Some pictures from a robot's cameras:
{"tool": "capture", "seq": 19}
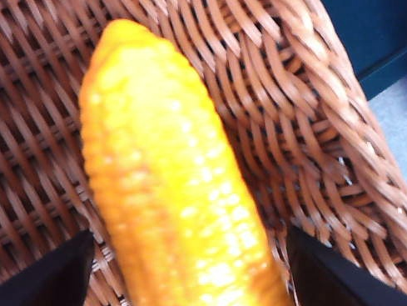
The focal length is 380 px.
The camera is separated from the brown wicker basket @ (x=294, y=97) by 111 mm.
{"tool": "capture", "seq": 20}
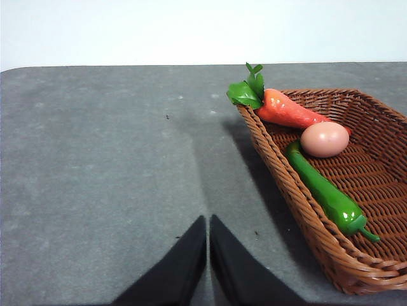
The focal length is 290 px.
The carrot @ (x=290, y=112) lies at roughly 376 mm from the camera.
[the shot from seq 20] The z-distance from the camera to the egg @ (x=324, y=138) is 344 mm.
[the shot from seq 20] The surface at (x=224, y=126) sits 462 mm from the camera.
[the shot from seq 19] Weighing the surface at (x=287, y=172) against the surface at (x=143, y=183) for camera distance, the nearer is the surface at (x=143, y=183).
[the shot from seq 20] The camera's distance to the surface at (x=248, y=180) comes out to 345 mm.
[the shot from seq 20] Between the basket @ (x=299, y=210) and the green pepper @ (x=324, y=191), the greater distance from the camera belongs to the green pepper.
